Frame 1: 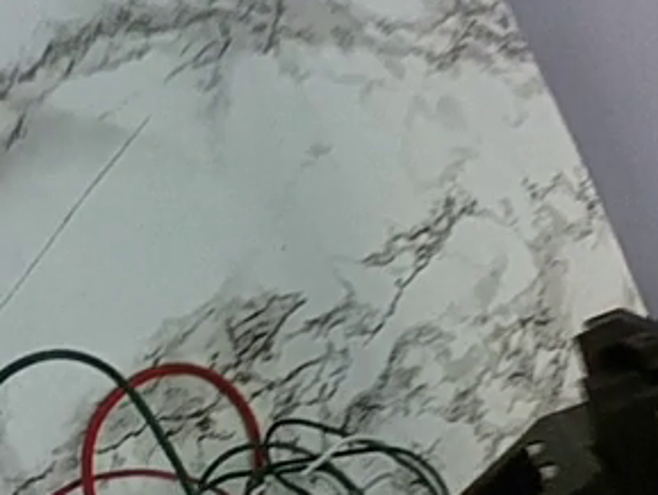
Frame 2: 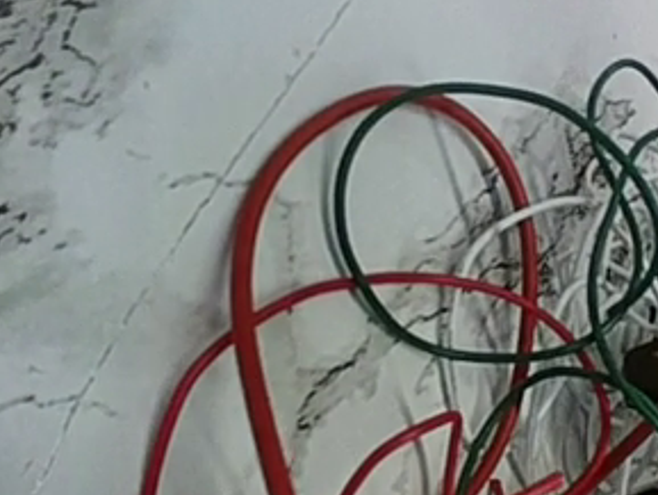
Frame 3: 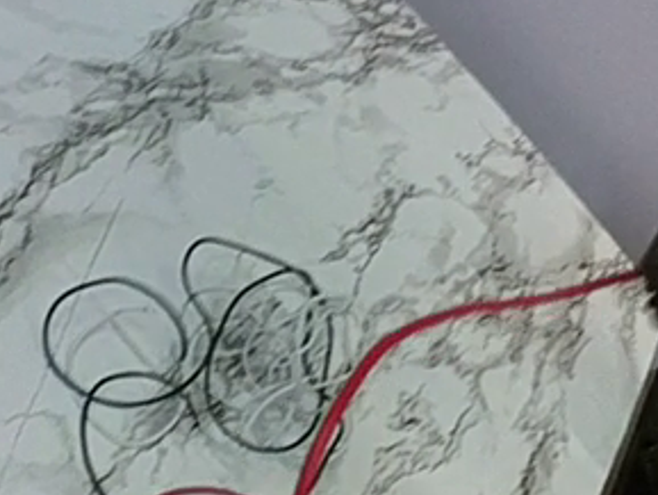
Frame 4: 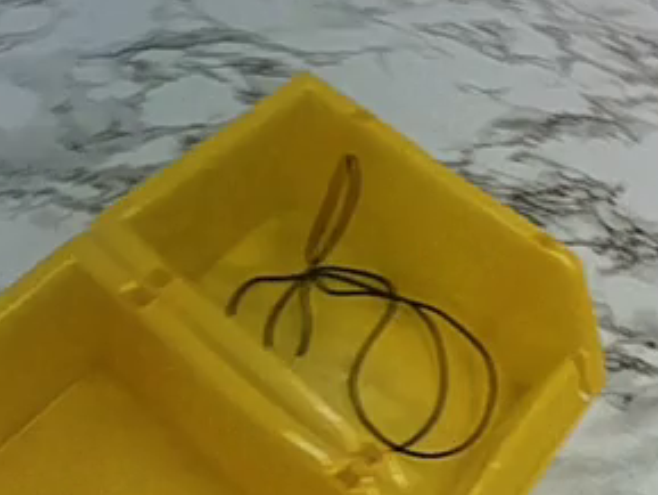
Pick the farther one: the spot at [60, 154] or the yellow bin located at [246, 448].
The spot at [60, 154] is further.

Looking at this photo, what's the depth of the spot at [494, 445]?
Roughly 0.277 meters.

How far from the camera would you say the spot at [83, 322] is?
0.272 meters or so.

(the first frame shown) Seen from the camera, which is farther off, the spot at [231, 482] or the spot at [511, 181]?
It's the spot at [511, 181].

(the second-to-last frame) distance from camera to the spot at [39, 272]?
I'd estimate 0.300 meters.

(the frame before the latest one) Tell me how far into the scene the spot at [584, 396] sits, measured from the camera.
The depth is 0.458 meters.

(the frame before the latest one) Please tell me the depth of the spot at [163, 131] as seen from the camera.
0.374 meters from the camera.

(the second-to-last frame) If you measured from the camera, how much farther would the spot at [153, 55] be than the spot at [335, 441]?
The gap is 0.058 meters.

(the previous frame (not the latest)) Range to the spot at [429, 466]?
That's 0.363 meters.

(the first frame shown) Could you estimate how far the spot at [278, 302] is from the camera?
About 0.277 meters from the camera.

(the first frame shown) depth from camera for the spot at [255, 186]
Its depth is about 0.286 meters.

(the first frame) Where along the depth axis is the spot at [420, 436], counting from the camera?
Its depth is about 0.308 meters.

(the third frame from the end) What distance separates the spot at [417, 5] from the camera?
0.145 meters from the camera.

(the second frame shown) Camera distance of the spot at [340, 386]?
Estimated at 0.127 meters.

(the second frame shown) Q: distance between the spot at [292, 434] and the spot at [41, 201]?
It comes to 0.053 meters.

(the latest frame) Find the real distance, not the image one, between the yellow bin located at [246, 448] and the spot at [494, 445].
Roughly 0.093 meters in a straight line.

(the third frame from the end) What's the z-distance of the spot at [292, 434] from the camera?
About 0.120 meters.

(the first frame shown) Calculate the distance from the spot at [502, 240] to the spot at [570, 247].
That's roughly 0.078 meters.

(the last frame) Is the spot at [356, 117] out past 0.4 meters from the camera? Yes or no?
No.

